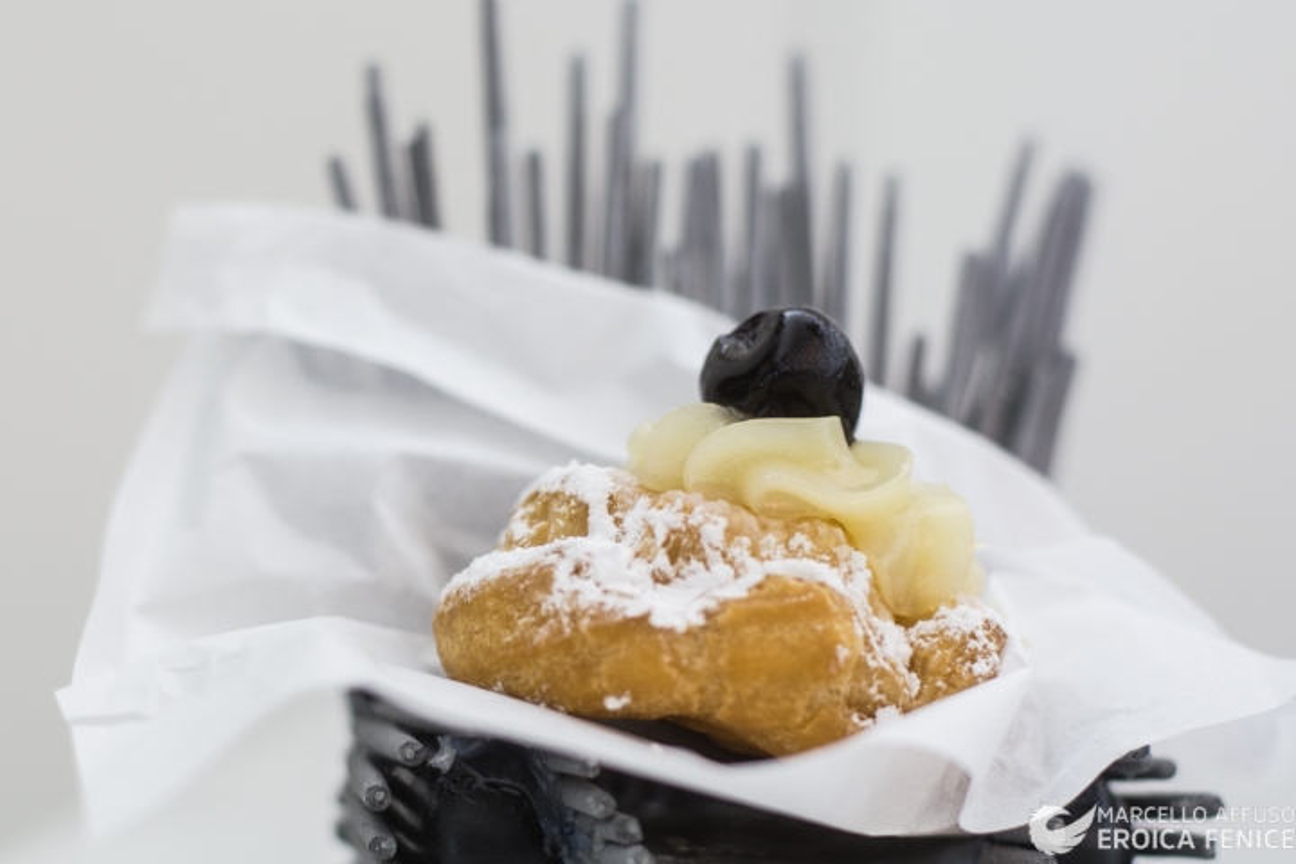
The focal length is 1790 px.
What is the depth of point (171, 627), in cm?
27.7
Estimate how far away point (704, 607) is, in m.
0.22
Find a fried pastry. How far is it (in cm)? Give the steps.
Location: (737, 567)
Endpoints: (434, 621), (969, 524)
Apparent span = sqrt((969 - 434)^2 + (621 - 524)^2) = 544 px
True span: about 7.0 cm
Distance = focal length * true span / apparent span = 1790 * 7.0 / 544 = 23.0 cm
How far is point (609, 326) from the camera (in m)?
0.33
